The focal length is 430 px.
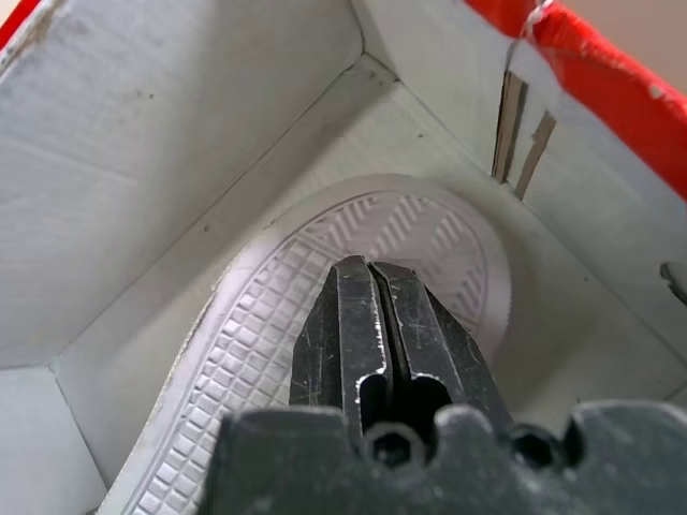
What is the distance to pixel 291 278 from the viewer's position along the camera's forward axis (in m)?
0.106

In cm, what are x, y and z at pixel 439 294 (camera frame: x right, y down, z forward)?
(2.3, 0.9, 9.6)

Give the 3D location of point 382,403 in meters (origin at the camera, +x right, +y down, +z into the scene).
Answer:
(0.006, 0.021, 0.061)

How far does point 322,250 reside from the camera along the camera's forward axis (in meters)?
0.106

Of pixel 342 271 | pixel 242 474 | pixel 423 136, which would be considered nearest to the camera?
pixel 242 474

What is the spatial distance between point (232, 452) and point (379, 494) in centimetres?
1.7

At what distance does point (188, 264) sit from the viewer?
0.460 feet

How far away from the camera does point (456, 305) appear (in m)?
0.095

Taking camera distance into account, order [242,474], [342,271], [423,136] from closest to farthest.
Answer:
1. [242,474]
2. [342,271]
3. [423,136]

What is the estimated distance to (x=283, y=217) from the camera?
11.0cm

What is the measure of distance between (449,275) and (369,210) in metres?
0.025

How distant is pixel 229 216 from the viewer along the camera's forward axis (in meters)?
0.136

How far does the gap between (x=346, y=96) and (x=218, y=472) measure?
0.366 feet

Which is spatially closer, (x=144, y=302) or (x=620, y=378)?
(x=620, y=378)

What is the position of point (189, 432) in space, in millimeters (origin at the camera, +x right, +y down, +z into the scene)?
(-36, 42, 101)

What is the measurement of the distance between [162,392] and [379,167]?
83 mm

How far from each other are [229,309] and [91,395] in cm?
8.7

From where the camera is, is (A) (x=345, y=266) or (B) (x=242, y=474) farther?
(A) (x=345, y=266)

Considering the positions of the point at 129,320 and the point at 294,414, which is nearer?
the point at 294,414

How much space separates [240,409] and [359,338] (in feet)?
0.166

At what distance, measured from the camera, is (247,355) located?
10.4cm

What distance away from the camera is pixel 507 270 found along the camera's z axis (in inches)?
3.70

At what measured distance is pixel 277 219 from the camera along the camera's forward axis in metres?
0.110
